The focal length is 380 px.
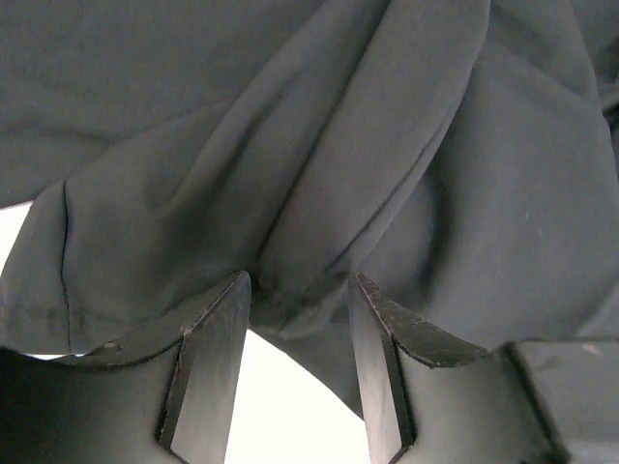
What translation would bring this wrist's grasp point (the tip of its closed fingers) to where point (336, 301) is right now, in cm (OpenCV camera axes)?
(1.6, 1.1, 1.2)

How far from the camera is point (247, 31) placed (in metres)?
0.140

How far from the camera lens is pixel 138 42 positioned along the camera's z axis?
0.453 feet

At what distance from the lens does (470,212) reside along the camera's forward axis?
15.8cm

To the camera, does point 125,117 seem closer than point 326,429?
Yes

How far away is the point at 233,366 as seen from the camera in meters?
0.118

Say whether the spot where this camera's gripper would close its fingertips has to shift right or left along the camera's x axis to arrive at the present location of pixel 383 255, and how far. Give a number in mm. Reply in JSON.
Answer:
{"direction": "right", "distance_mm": 37}

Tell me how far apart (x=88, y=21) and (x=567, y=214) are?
207mm

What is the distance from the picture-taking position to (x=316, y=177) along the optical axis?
0.142m

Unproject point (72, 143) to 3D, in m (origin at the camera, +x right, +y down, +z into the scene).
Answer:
(-0.093, -0.036, 0.144)

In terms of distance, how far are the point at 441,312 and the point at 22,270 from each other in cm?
17.1

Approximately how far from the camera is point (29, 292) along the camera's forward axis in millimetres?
143

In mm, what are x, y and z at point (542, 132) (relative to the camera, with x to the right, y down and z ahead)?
(97, -44, 158)

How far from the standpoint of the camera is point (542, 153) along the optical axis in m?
0.160

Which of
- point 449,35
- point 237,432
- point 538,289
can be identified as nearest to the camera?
point 449,35

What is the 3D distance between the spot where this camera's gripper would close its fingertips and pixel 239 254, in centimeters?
2.5

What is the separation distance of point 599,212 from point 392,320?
136 mm

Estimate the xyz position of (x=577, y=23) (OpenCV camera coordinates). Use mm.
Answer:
(106, -85, 149)

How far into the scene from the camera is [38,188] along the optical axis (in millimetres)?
146

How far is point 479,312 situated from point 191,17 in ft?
0.557

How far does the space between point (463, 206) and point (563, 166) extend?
0.160ft

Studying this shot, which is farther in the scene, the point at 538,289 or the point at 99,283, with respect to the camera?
the point at 538,289

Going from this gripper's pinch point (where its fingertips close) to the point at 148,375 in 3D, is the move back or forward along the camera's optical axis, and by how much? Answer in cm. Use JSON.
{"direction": "back", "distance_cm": 9.1}

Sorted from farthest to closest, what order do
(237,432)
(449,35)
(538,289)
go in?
1. (237,432)
2. (538,289)
3. (449,35)

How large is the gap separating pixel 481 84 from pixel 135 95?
13.4 centimetres

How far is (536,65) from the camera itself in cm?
15.1

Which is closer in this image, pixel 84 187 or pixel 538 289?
pixel 84 187
